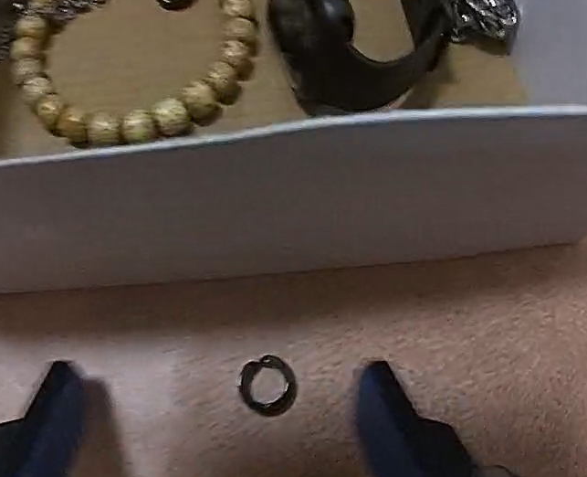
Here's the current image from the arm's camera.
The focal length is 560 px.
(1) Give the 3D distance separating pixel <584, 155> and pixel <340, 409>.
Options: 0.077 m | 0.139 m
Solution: 0.077 m
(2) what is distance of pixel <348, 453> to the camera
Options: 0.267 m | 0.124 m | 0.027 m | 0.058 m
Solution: 0.124 m
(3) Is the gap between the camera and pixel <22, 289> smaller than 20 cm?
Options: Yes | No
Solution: Yes
